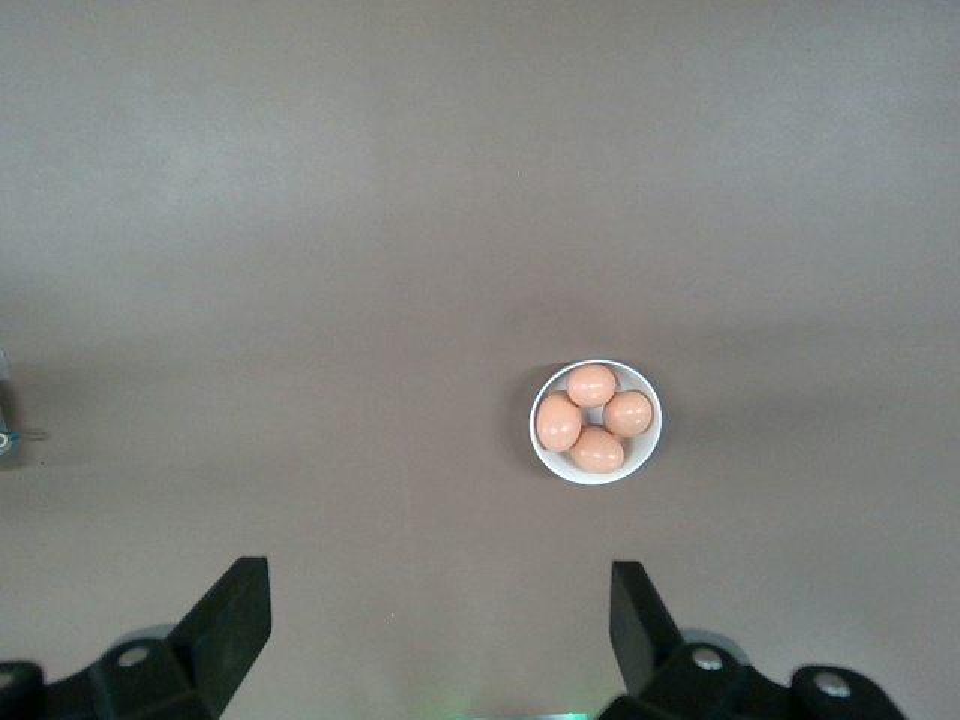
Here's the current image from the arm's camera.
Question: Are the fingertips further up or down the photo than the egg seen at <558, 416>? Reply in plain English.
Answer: In the photo, the fingertips appear further down.

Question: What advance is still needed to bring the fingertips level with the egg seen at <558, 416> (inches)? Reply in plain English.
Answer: Around 13.8 inches forward.

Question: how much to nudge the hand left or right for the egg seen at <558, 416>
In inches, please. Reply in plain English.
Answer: Something like 3.2 inches to the right.

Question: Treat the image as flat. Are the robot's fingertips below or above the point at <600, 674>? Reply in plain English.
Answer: In the image, the robot's fingertips are above the point at <600, 674>.

